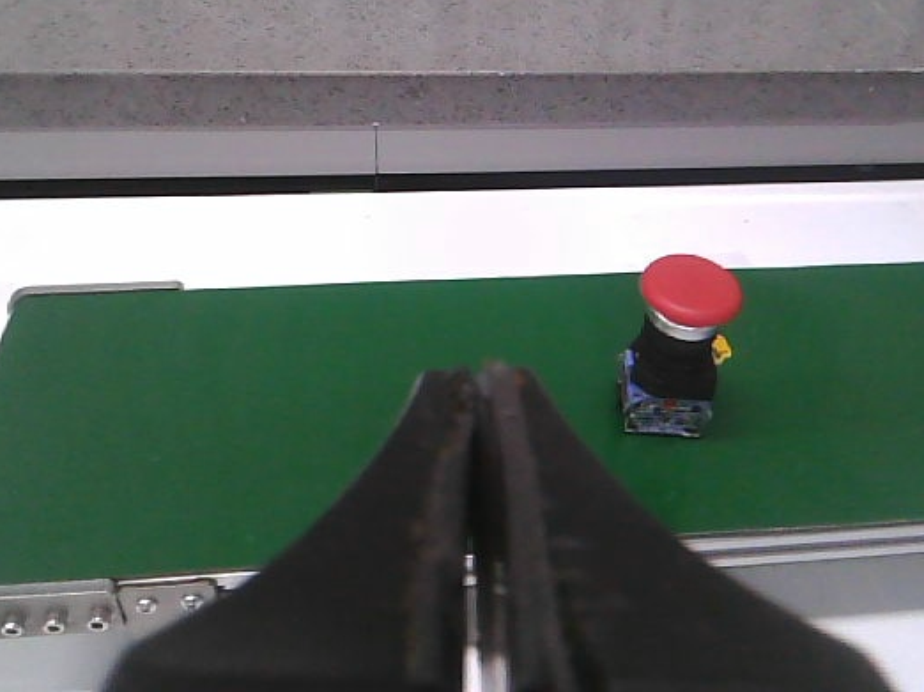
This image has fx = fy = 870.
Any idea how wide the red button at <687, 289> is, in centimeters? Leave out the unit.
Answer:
3.8
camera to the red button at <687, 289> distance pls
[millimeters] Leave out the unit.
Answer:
340
